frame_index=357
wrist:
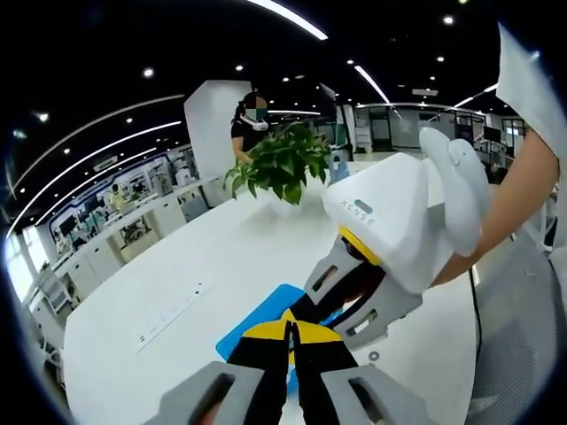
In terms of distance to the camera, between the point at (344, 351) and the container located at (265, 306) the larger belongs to the container located at (265, 306).
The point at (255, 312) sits 27.1 cm from the camera.
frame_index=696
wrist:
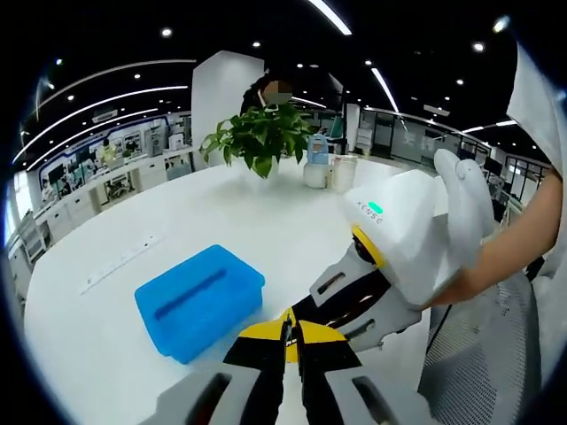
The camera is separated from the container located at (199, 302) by 24.7 cm.
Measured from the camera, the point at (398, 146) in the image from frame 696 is 473.6 cm away.
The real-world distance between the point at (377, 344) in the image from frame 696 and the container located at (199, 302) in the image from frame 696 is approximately 25.2 cm.
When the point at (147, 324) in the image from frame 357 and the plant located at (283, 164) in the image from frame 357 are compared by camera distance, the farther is the plant located at (283, 164) in the image from frame 357.
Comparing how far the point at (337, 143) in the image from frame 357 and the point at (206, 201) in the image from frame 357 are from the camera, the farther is the point at (206, 201) in the image from frame 357.
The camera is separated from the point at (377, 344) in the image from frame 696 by 10.1 cm.
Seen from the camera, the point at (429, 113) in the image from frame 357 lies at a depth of 372.8 cm.
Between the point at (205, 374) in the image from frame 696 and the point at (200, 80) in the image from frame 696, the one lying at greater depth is the point at (200, 80) in the image from frame 696.
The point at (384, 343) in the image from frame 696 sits 19.6 cm from the camera.
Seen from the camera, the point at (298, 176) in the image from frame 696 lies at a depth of 83.4 cm.
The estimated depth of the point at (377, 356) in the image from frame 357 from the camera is 20.6 cm.
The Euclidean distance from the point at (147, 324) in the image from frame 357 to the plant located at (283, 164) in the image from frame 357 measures 58.8 cm.
